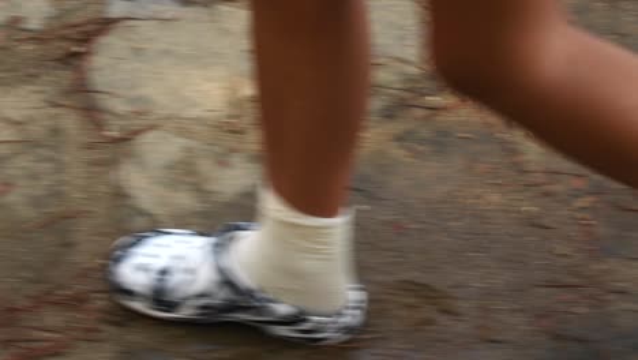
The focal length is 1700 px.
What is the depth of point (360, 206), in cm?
195.4
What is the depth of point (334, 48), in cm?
155.2
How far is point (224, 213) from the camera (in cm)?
193.8
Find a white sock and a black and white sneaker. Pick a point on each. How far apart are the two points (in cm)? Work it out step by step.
White sock: at (297, 257), depth ~ 168.9 cm
Black and white sneaker: at (214, 288), depth ~ 175.1 cm
Offset across the image ~ 9.4 cm
Depth offset = 175.1 - 168.9 = 6.2 cm
Total distance = sqrt(offset across the image**2 + depth offset**2) = sqrt(9.4**2 + 6.2**2) = 11.3 cm
